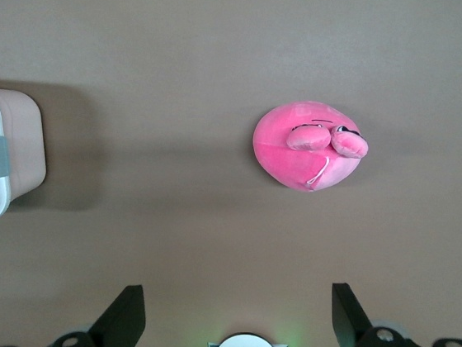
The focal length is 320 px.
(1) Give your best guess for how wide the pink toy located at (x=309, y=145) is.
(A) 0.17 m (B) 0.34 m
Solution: A
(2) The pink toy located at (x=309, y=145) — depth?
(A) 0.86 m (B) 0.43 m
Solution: B
